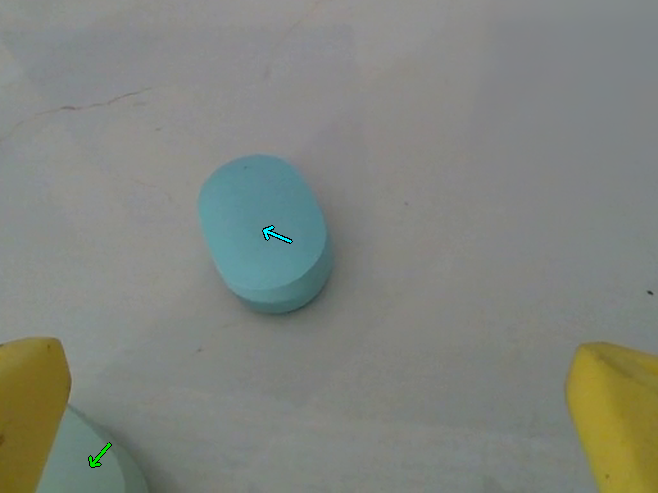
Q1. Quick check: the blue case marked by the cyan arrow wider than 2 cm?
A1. yes

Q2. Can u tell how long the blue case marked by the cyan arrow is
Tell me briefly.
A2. Looks like 6.0 cm.

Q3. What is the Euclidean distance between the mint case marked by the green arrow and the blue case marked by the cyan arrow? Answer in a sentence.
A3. They're about 8.2 cm apart.

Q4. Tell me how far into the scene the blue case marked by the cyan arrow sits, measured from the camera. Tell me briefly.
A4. Close to 16.8 cm.

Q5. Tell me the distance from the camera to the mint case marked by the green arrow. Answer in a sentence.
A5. Its depth is about 13.6 cm.

